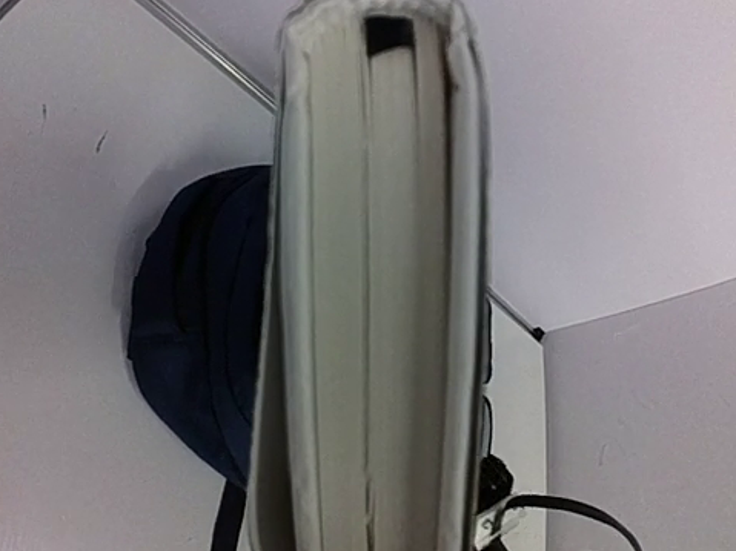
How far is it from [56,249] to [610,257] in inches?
34.57

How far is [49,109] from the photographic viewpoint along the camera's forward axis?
0.391m

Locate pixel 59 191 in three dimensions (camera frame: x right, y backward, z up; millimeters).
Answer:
(-261, -385, 69)

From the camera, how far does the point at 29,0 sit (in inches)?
15.17

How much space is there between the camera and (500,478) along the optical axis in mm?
311

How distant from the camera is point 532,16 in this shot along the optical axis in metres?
0.524

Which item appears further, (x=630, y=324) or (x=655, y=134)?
(x=630, y=324)

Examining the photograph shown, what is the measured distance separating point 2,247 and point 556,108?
639mm

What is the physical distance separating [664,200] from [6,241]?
86.9cm

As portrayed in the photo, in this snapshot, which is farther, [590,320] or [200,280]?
[590,320]

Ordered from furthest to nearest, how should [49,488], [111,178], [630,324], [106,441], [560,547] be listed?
[630,324] > [560,547] > [111,178] > [106,441] > [49,488]

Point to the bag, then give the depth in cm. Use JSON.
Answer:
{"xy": [198, 327], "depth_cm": 37.5}

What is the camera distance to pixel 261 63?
0.622 m

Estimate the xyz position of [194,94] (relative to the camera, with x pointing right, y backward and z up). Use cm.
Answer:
(-19.4, -53.5, 19.9)

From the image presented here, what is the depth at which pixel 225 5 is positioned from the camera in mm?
550

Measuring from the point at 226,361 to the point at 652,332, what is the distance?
0.941 meters

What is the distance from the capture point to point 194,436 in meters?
0.395

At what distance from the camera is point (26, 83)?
376mm
